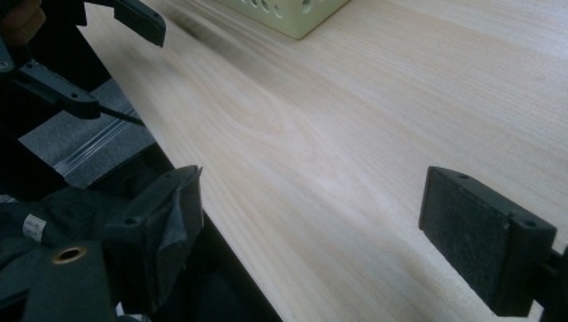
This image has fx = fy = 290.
- How far off is the point at [251, 32] from the point at [75, 156] in mm? Roughly is fine. Tell me briefly.
- Close to 1376 mm.
- How far off is the point at [492, 219] from the point at [97, 142] in mm? Roughly is fine. Tell me briefly.
- Close to 1501 mm.
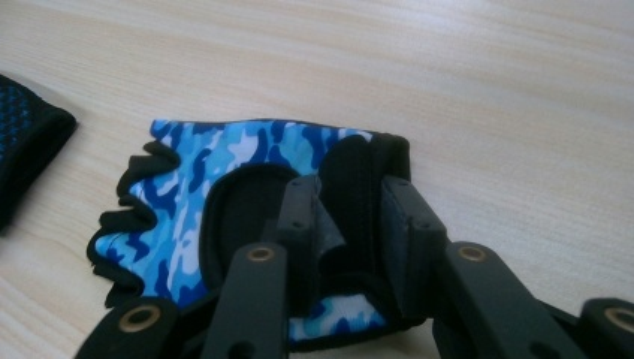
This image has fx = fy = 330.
- How far off is the point at [30, 59] from the point at [177, 77] in mm? Roughly is fine. Tell me briefly.
- Close to 110 mm.
- How far off is the point at [332, 144] from the point at [293, 157] in mm? Roughly is fine. Tell me briefly.
- Close to 14 mm.
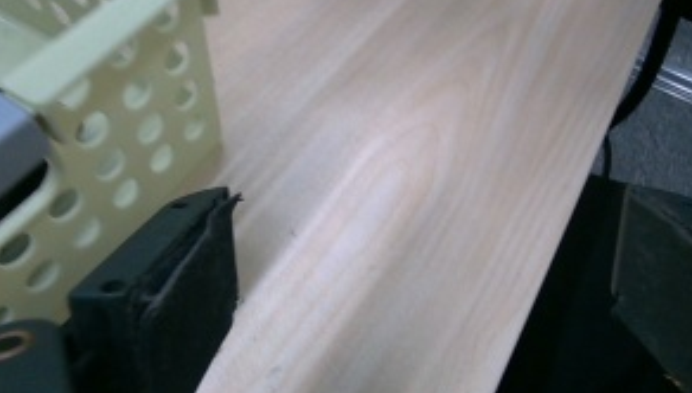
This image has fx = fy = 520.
- How far off is the point at [93, 41] from the point at [394, 74] in mm? Roughly is fine. Tell me briefly.
- Close to 137 mm.
- How far off is the point at [451, 43] from the point at [285, 140] in mm? Roughly is fine. Tell me briefly.
- Close to 94 mm.
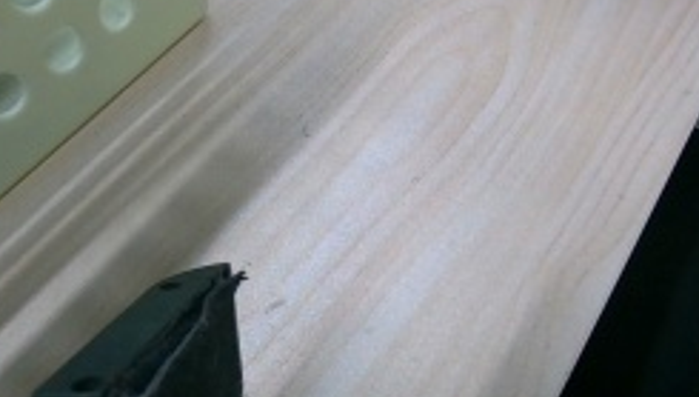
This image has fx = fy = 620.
- How far off is the point at [241, 87] from the point at [417, 215] in mm? Roughly is fine. Tell me briefly.
- Close to 56 mm.
- How far off is the point at [614, 329] from the point at [358, 124] in mm? Roughly is fine. Tell me briefly.
- Close to 163 mm.
